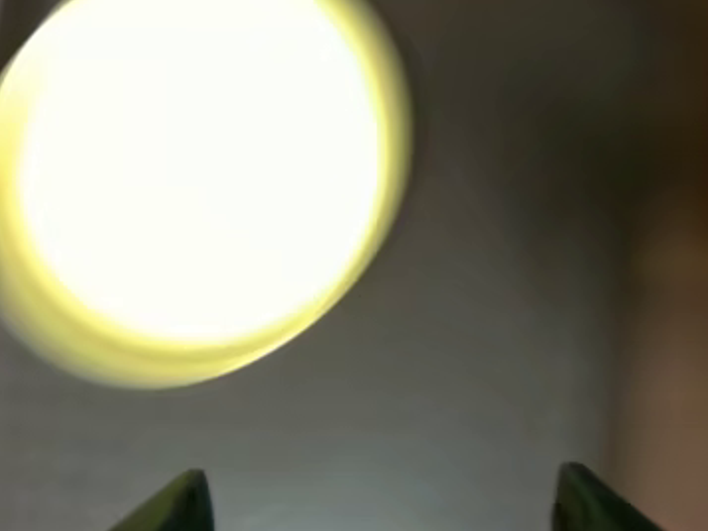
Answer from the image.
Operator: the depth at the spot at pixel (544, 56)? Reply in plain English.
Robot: In camera coordinates, the spot at pixel (544, 56) has a depth of 272 mm.
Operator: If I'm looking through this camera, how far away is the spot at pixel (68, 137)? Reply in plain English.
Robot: Looking through the camera, the spot at pixel (68, 137) is about 299 mm away.
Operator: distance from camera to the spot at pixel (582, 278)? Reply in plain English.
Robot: The camera is separated from the spot at pixel (582, 278) by 256 mm.
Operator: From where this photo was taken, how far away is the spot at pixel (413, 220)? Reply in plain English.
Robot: The distance between the lens and the spot at pixel (413, 220) is 271 mm.
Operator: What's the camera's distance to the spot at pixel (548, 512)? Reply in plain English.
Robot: Seen from the camera, the spot at pixel (548, 512) lies at a depth of 246 mm.
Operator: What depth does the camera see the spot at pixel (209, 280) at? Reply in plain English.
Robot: From the viewpoint of this photo, the spot at pixel (209, 280) is 281 mm away.
